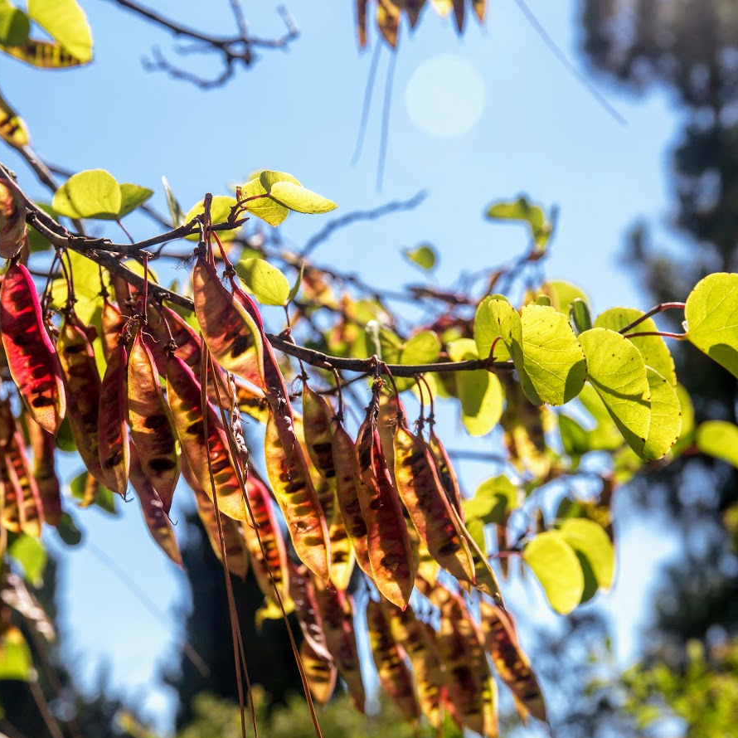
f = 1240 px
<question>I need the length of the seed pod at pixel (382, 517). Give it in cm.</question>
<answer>8.8</answer>
